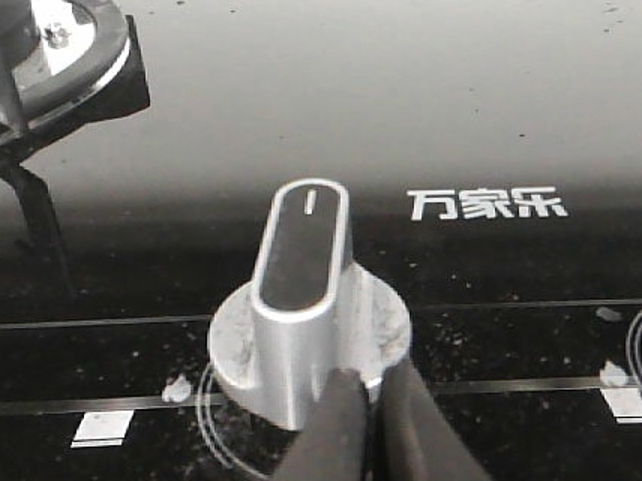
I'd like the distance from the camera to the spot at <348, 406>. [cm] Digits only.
9.1
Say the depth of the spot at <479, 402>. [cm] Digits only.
16.5
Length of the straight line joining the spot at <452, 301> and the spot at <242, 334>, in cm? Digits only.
6.3
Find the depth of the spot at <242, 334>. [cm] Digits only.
15.5
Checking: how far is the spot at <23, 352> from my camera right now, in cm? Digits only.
18.7
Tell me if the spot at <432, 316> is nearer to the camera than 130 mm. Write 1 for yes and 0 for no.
0
